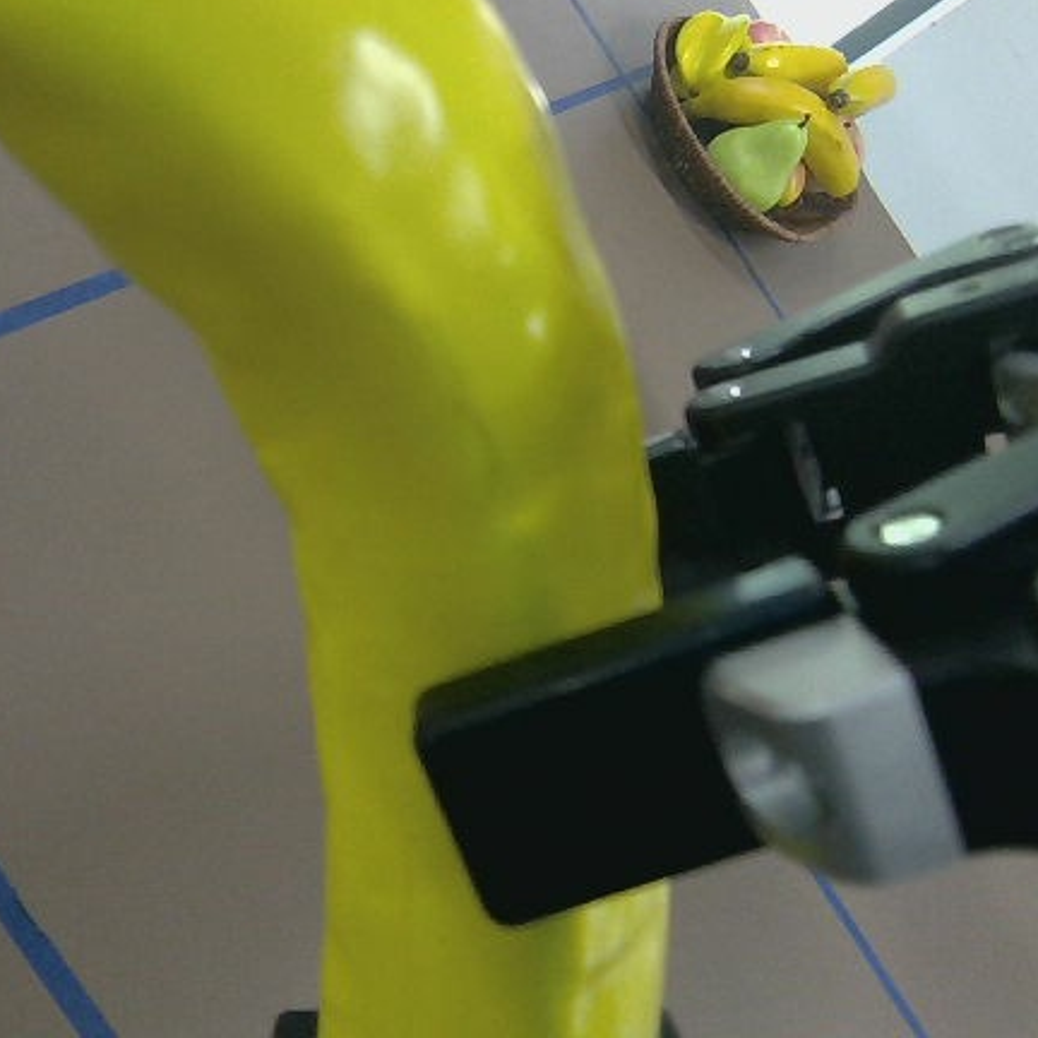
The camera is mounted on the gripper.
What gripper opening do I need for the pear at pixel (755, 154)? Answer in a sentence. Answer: A grasp on the pear at pixel (755, 154) requires a jaw opening of about 64 mm.
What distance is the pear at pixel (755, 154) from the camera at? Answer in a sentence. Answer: The pear at pixel (755, 154) appears at a camera distance of 919 mm.
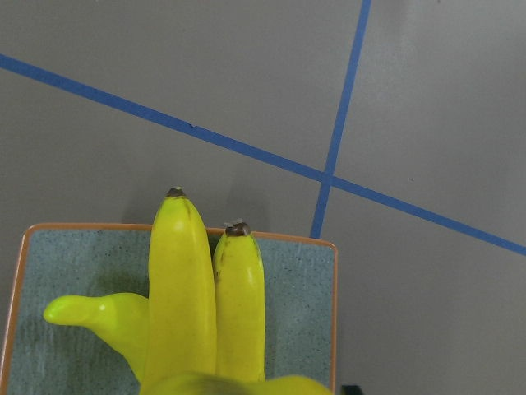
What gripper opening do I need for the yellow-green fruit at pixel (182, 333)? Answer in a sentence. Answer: A grasp on the yellow-green fruit at pixel (182, 333) requires a jaw opening of about 36 mm.
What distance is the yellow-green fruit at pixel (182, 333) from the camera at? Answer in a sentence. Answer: The yellow-green fruit at pixel (182, 333) appears at a camera distance of 210 mm.
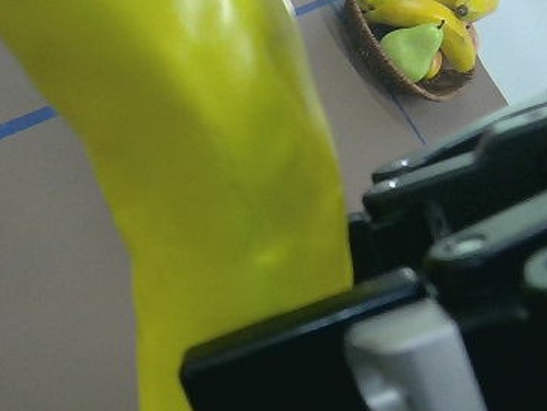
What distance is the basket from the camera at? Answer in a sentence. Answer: The basket appears at a camera distance of 1015 mm.
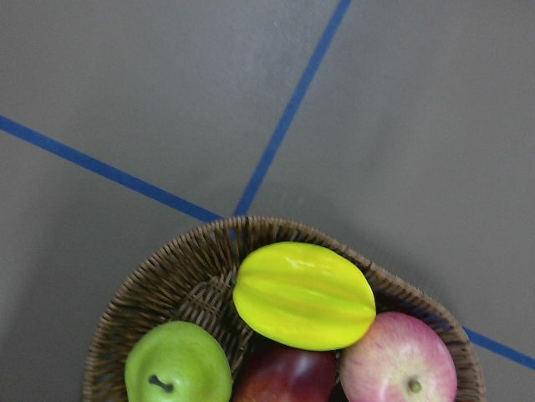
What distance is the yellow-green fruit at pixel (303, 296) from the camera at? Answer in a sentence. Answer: The yellow-green fruit at pixel (303, 296) appears at a camera distance of 245 mm.
